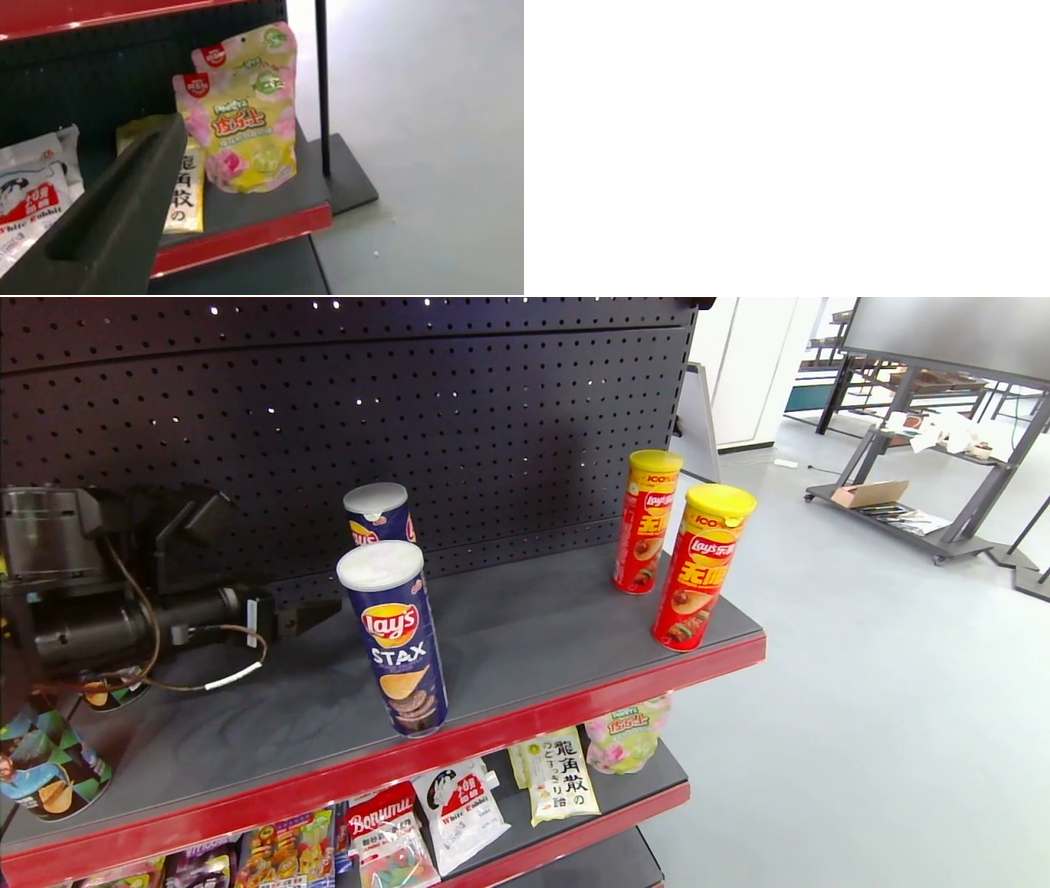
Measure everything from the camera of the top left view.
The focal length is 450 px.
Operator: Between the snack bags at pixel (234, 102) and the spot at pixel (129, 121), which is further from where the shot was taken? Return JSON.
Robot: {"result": "spot at pixel (129, 121)"}
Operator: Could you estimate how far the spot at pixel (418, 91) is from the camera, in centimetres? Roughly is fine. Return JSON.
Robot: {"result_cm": 176}
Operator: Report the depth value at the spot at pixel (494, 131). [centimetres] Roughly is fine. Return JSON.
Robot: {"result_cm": 156}
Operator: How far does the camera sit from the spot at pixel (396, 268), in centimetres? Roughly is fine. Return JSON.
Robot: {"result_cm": 123}
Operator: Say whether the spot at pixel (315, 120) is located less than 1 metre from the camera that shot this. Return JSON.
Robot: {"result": false}
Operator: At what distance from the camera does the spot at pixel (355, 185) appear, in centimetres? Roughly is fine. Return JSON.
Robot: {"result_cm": 141}
